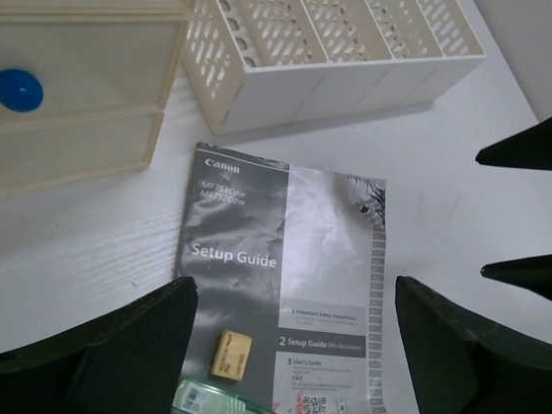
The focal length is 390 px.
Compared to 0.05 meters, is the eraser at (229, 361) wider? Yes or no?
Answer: no
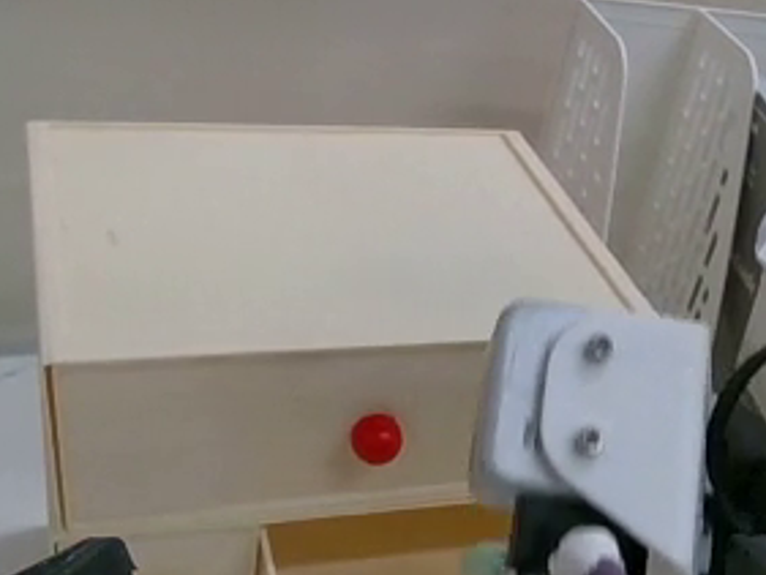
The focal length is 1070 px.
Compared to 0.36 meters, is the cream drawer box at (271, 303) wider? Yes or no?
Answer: no
